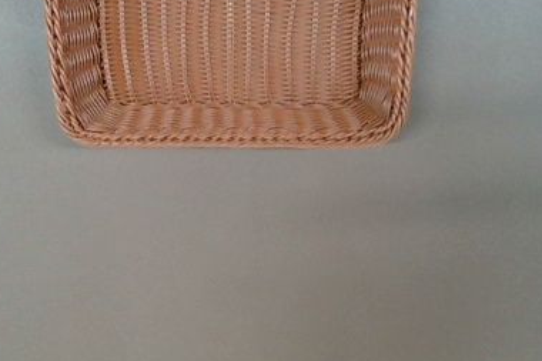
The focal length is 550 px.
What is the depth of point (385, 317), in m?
0.67
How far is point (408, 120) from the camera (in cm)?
60.2
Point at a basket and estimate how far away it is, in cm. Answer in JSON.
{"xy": [231, 6], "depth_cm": 56.7}
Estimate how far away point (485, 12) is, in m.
0.57
